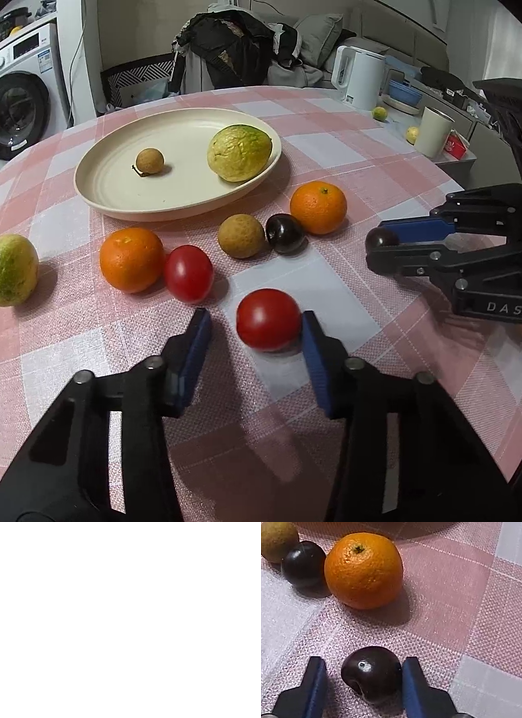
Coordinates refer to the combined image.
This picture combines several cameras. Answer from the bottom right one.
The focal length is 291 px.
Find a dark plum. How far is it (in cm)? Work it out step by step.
Position in the image: (372, 673)
Edge pixels: (345, 683), (400, 663)
Size in pixels = sqrt((400 - 345)^2 + (683 - 663)^2) = 59 px
Actual size ≈ 2.5 cm
Distance from the camera = focal length * actual size / size in pixels = 291 * 2.5 / 59 = 12.3 cm
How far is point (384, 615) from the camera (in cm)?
15.3
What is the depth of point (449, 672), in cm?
13.3
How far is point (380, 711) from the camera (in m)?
0.124
